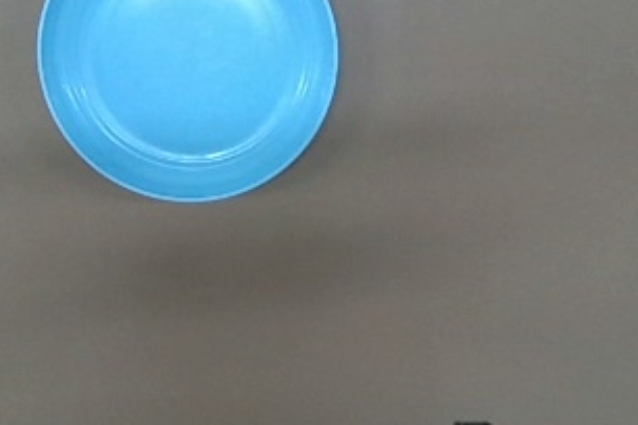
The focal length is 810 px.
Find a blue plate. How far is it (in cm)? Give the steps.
Pixel: (188, 46)
Opposite edges: (38, 53), (336, 53)
Size in pixels = 336 − 38 = 298 px
True size ≈ 19.7 cm
Distance from the camera = focal length × true size ÷ size in pixels = 810 × 19.7 ÷ 298 = 53.5 cm
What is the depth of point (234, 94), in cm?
55.5
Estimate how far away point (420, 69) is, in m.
0.563
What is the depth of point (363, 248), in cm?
58.7
